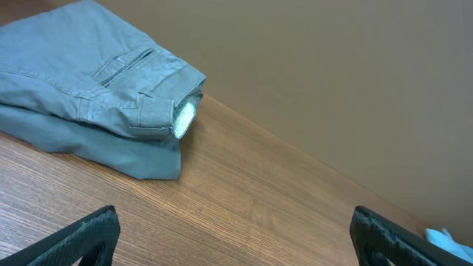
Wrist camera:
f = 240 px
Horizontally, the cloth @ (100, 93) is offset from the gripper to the left.
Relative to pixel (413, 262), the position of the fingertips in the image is higher.
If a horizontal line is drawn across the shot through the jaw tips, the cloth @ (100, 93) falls above it.
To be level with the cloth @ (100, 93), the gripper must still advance 21 centimetres.
